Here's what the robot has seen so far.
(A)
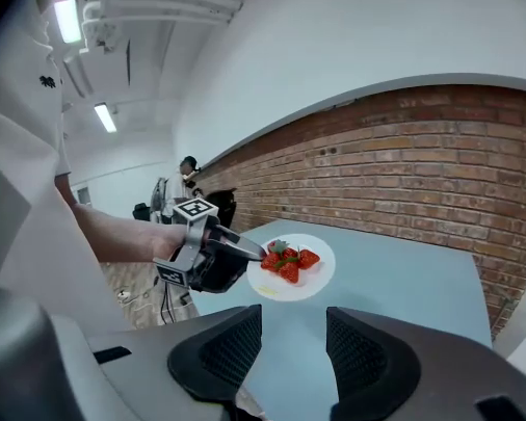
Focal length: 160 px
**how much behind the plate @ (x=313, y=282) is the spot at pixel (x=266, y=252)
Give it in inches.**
2.7 in

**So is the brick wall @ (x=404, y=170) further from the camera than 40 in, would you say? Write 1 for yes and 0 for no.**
0

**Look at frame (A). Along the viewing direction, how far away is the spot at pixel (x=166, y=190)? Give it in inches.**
75.5 in

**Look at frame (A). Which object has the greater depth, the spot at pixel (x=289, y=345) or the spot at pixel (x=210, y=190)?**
the spot at pixel (x=210, y=190)

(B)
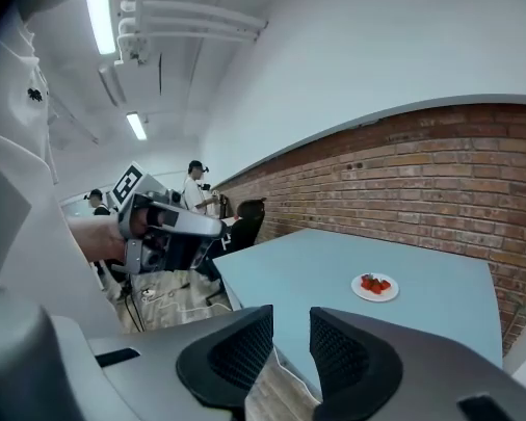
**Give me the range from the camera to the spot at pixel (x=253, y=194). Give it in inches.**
82.2 in

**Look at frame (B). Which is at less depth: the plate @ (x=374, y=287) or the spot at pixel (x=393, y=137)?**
the plate @ (x=374, y=287)

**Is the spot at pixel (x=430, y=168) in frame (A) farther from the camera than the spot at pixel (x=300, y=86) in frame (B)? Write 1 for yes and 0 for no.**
0

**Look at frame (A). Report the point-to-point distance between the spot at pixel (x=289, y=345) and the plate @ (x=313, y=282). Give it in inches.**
6.6 in

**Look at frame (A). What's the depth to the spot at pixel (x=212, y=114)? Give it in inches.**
63.6 in

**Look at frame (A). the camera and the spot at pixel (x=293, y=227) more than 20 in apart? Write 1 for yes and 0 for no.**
1

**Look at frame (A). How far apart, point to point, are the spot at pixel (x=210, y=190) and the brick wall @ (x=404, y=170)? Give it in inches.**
98.7 in

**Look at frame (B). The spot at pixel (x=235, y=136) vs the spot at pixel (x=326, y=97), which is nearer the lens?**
the spot at pixel (x=326, y=97)

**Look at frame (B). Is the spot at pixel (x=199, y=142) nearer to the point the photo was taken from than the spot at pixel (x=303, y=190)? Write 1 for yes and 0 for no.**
0

